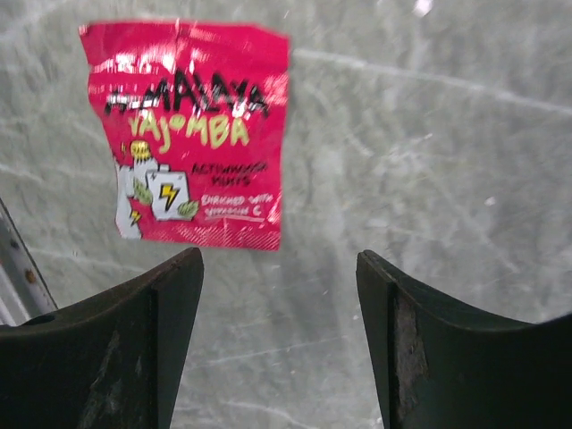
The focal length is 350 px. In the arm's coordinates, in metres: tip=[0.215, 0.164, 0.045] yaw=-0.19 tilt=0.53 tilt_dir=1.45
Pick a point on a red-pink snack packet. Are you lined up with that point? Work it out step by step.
Red-pink snack packet: pixel (189, 96)
Spot straight below the gripper: (289, 220)
Error right in the image ≈ -0.044 m
Error up in the image ≈ 0.062 m
Image right, in the arm's axes = (cos(yaw), sin(yaw)) = (cos(-0.19), sin(-0.19)) = (0.982, -0.189)
Image up, in the arm's axes = (-sin(yaw), cos(yaw)) = (0.189, 0.982)
Move = error right × image right + error up × image up = -0.044 × (0.982, -0.189) + 0.062 × (0.189, 0.982) = (-0.031, 0.069) m
New position = tip + move = (0.215, 0.164) + (-0.031, 0.069) = (0.184, 0.233) m
Length of the move = √((-0.031)² + 0.069²) = 0.076 m
Lined up (within 0.02 m)? 0.076 ≥ 0.02, so no
